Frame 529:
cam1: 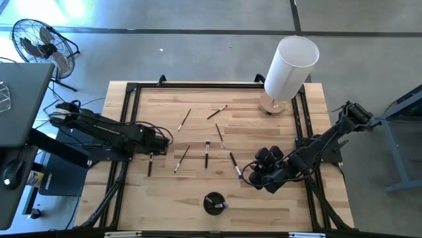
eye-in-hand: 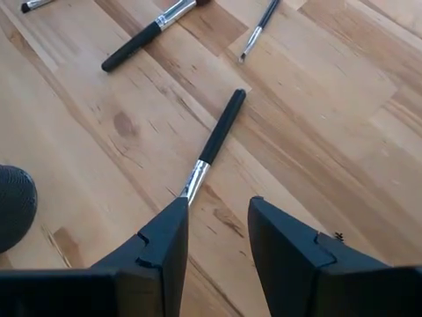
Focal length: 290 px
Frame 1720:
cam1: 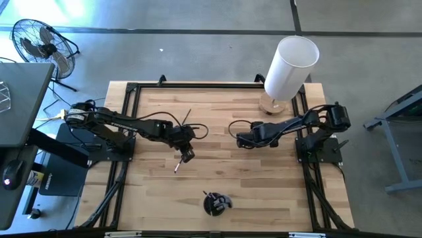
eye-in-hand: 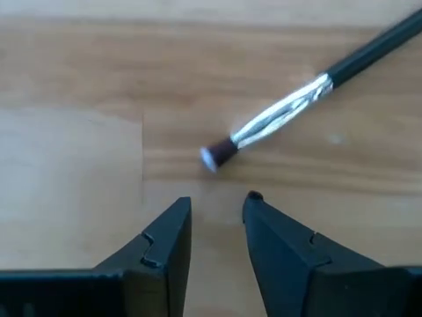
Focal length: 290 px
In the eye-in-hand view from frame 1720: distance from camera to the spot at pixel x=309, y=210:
11.3 centimetres.
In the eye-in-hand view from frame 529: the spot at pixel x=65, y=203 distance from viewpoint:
25.0 centimetres.
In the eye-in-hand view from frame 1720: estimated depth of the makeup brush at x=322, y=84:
10.8 centimetres.
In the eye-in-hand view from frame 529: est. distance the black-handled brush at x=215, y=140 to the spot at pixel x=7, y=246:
20.6 centimetres.
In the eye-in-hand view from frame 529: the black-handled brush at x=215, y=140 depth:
24.1 centimetres.
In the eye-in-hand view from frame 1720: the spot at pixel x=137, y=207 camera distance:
11.1 centimetres.
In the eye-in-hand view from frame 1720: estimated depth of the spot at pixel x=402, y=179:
11.3 centimetres.
